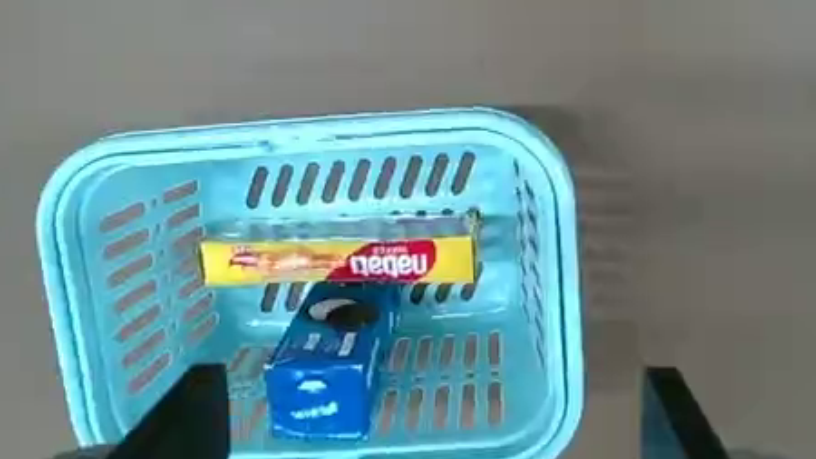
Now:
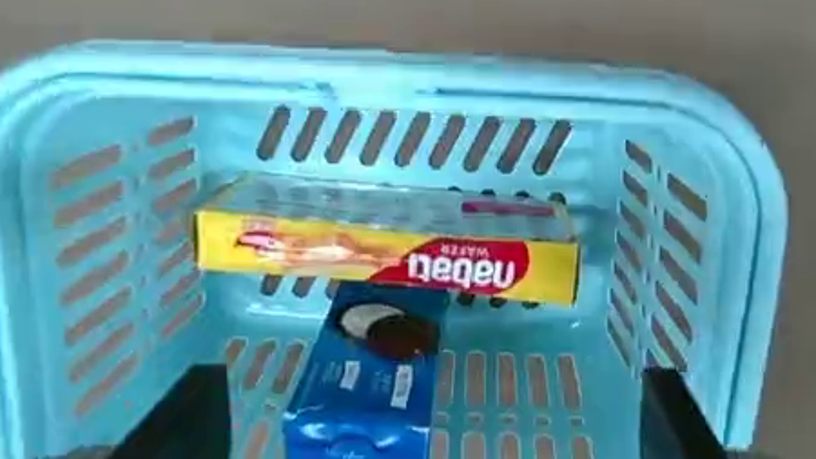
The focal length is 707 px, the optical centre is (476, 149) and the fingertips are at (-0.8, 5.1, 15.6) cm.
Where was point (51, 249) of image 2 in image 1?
[104, 274]
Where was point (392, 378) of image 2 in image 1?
[341, 340]
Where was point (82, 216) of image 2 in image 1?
[122, 252]
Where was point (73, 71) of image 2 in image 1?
[106, 153]
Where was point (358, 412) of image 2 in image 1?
[316, 361]
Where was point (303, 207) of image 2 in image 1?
[280, 237]
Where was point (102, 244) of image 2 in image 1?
[138, 271]
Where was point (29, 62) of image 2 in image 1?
[78, 151]
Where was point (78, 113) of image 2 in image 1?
[112, 181]
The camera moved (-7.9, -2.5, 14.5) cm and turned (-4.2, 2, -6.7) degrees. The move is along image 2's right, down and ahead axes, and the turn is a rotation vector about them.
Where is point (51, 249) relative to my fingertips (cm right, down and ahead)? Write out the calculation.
Same point in image 1: (104, 274)
Lens distortion: small
With the camera's turn undone = (104, 274) rotated by (4.2, -2, 6.7) degrees = (66, 177)
Shift in y = 177 - 249 = -72 px
Pixels from centre = 177 - 149 = 28 px
Depth = (focal length * move down - pixels from centre * move ahead) / shift = (707 * (-2.5) - 28 * 14.5) / (-72) = (-1767.5 - 406) / (-72) = -2173.5 / (-72) = 30.2 cm
Right of the camera ~ -18.3 cm
Down from the camera ~ 4.3 cm
Offset = (right, down, depth) - fingertips = (-18.3, 4.3, 30.2) - (-0.8, 5.1, 15.6) = (-17.5, -0.8, 14.6) cm
Would closing now pinch that exact spot? no
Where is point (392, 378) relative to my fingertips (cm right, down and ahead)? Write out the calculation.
Same point in image 1: (341, 340)
Lens distortion: small
With the camera's turn undone = (341, 340) rotated by (4.2, -2, 6.7) degrees = (299, 269)
Shift in y = 269 - 378 = -109 px
Pixels from centre = 269 - 149 = 120 px
Depth = (focal length * move down - pixels from centre * move ahead) / shift = (707 * (-2.5) - 120 * 14.5) / (-109) = (-1767.5 - 1740) / (-109) = -3507.5 / (-109) = 32.2 cm
Right of the camera = (x - centre x) * depth / focal length = (392 - 476) * 32.2 / 707 = -3.8 cm
Down from the camera = (y - centre y) * depth / focal length = (378 - 149) * 32.2 / 707 = 10.4 cm
Offset = (right, down, depth) - fingertips = (-3.8, 10.4, 32.2) - (-0.8, 5.1, 15.6) = (-3.0, 5.3, 16.6) cm
Would closing now pinch that exact spot? no
